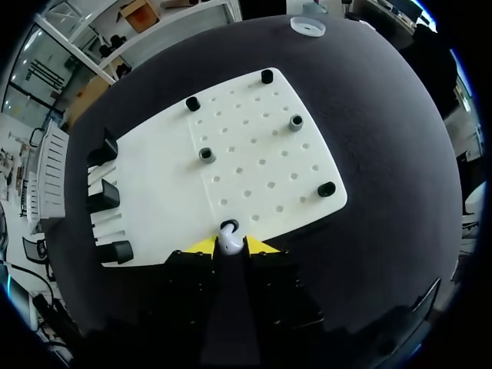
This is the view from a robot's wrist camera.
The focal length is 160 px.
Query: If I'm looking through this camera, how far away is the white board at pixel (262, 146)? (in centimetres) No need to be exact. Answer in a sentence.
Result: The camera is separated from the white board at pixel (262, 146) by 13 cm.
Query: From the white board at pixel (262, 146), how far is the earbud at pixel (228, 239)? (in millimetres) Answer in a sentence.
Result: Measured point to point, the white board at pixel (262, 146) and the earbud at pixel (228, 239) are 80 mm apart.
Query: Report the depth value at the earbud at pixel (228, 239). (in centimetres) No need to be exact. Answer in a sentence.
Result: The z-distance from the camera to the earbud at pixel (228, 239) is 10 cm.
